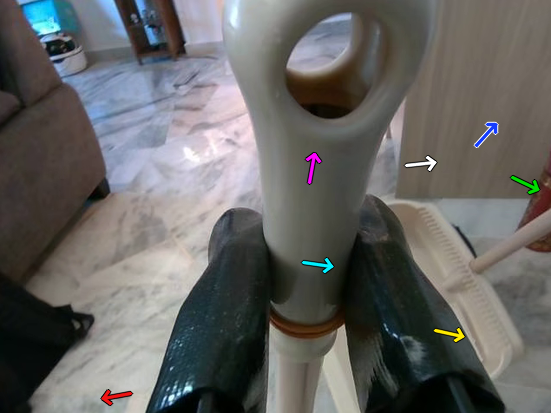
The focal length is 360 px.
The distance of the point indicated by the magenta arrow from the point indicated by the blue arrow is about 112.2 cm.
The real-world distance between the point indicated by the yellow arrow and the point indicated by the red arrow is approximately 100.1 cm.
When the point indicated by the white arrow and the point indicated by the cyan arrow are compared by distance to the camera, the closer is the point indicated by the cyan arrow.
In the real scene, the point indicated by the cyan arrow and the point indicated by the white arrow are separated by 113.4 cm, point to point.
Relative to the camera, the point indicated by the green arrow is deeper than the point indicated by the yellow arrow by 81.8 cm.
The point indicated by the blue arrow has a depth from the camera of 97.9 cm.
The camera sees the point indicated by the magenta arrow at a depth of 6.1 cm.
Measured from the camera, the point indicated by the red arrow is 85.4 cm away.
